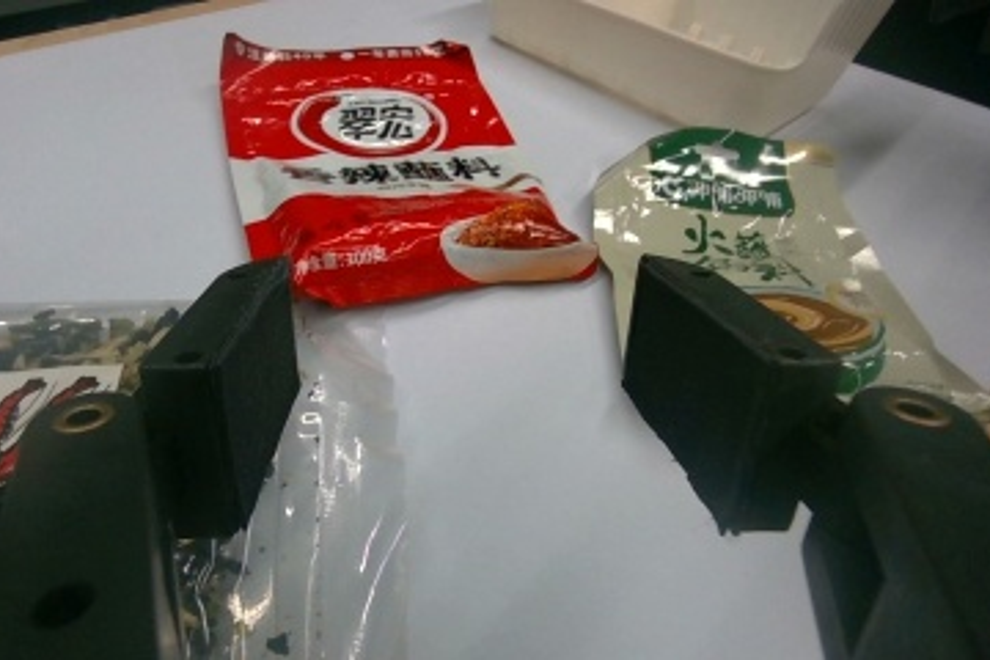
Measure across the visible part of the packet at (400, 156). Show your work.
True size ≈ 15.3 cm
Opposite edges: (233, 177), (511, 143)
Apparent size = √((511 − 233)² + (177 − 143)²) = 280 px
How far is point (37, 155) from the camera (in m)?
0.29
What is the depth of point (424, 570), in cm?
17.0
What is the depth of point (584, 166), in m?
0.33
